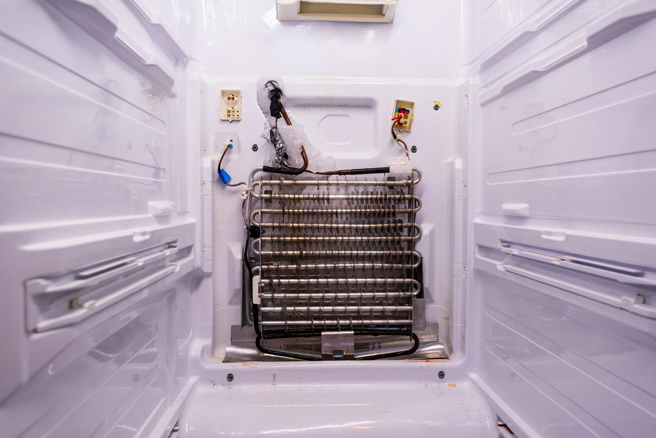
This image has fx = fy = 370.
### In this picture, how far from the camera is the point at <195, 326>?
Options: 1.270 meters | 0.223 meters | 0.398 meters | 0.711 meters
0.711 meters

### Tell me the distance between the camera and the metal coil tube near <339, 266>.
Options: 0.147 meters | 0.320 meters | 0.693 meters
0.693 meters

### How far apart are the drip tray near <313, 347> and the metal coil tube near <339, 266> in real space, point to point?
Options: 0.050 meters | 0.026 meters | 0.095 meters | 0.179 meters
0.179 meters

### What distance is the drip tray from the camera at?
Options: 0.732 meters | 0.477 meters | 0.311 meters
0.732 meters

